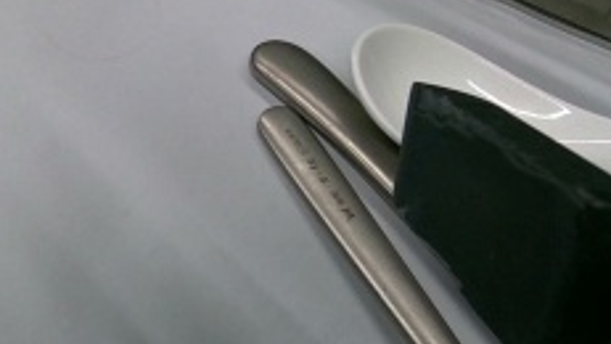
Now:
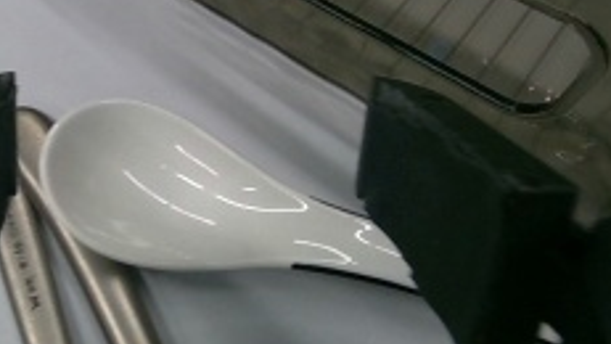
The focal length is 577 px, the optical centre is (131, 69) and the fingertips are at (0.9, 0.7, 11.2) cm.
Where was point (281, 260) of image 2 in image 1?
out of view
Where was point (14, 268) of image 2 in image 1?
[315, 182]
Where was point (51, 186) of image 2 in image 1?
[369, 94]
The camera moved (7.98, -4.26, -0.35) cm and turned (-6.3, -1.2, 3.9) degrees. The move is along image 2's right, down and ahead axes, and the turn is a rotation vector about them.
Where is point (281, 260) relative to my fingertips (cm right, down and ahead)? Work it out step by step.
Match in image 1: out of view, so can't triangulate
Estimated depth ≈ 13.4 cm
Right of the camera = (x − centre x) × depth / focal length = (281 − 131) × 13.4 / 577 = 3.5 cm
Down from the camera = (y − centre y) × depth / focal length = (260 − 69) × 13.4 / 577 = 4.4 cm
Offset = (right, down, depth) − fingertips = (3.5, 4.4, 13.4) − (0.9, 0.7, 11.2) = (2.6, 3.7, 2.2) cm
Is that point where the fingertips would close? no
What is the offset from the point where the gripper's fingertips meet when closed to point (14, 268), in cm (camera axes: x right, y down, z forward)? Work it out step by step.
Match in image 1: (315, 182)
Lens distortion: small
Without the rotation = (315, 182) rotated by (6.3, 1.2, -3.9) degrees = (331, 105)
Parallax in x = 331 − 14 = 317 px
Pixels from centre = 331 − 131 = 200 px
Depth = (focal length × move right − pixels from centre × move ahead) / parallax = (577 × 7.98 − 200 × (-0.35)) / 317 = (4604.46 − (-70)) / 317 = 4674.46 / 317 = 14.7 cm
Right of the camera = (x − centre x) × depth / focal length = (14 − 131) × 14.7 / 577 = -3.0 cm
Down from the camera = (y − centre y) × depth / focal length = (268 − 69) × 14.7 / 577 = 5.1 cm
Offset = (right, down, depth) − fingertips = (-3.0, 5.1, 14.7) − (0.9, 0.7, 11.2) = (-3.9, 4.4, 3.5) cm
Is that point where the fingertips would close? no
